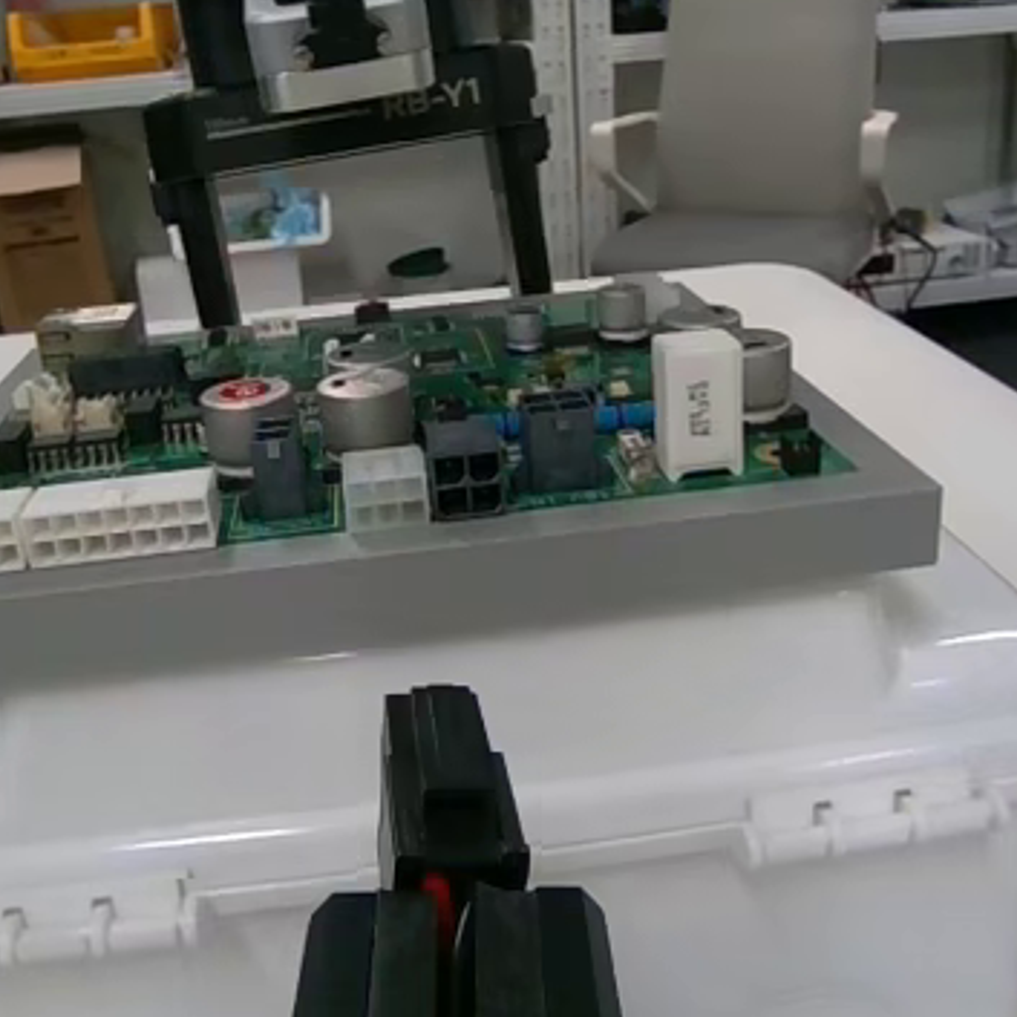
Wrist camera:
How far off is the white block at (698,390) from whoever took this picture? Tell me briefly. Close to 19.3 cm.
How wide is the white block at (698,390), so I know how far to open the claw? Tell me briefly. 1.5 cm wide.
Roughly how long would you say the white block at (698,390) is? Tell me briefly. Looks like 2.5 cm.
